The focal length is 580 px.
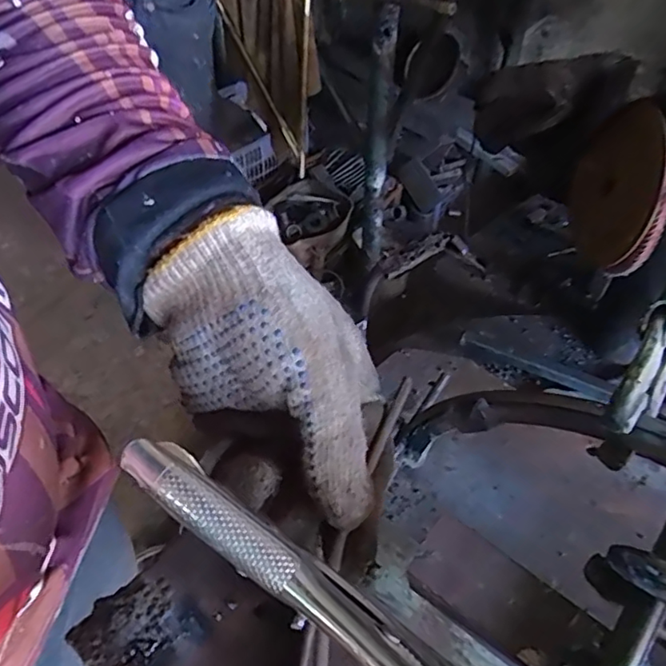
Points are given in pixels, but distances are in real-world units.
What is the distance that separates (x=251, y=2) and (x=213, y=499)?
3.802 ft

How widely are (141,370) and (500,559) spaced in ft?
4.31

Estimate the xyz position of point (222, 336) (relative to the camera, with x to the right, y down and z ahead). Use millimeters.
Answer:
(-46, 2, 239)

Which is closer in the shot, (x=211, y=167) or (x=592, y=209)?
(x=211, y=167)

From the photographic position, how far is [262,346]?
0.23 m

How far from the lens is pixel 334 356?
0.746 ft

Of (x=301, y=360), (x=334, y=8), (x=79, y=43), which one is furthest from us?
(x=334, y=8)

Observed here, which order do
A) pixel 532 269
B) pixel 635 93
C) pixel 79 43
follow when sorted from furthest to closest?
1. pixel 532 269
2. pixel 635 93
3. pixel 79 43

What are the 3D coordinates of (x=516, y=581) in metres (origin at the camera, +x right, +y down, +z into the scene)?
(0.062, 0.085, 0.193)

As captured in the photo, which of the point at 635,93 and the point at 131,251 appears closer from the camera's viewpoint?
the point at 131,251

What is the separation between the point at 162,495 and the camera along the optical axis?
7.15 inches

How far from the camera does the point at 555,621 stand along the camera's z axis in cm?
18.5

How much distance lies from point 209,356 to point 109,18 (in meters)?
0.18

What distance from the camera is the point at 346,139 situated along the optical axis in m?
1.76

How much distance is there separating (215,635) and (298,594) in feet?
0.41

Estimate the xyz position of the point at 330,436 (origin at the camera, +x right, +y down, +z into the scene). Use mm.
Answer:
(-1, 40, 221)

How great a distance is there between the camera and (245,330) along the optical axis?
229 mm

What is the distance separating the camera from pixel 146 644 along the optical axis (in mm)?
261

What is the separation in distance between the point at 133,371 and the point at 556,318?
1141mm

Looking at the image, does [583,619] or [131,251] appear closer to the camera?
[583,619]

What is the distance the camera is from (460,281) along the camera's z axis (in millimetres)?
522

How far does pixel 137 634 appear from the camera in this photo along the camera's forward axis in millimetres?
263

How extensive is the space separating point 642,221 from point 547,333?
0.13 meters
